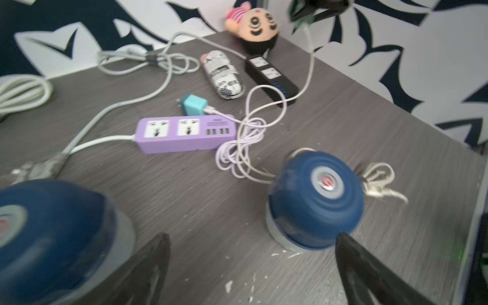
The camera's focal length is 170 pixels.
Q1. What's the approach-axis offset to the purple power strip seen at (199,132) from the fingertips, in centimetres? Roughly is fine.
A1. about 20 centimetres

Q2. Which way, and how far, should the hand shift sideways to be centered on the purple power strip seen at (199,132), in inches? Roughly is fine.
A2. 3 inches to the left

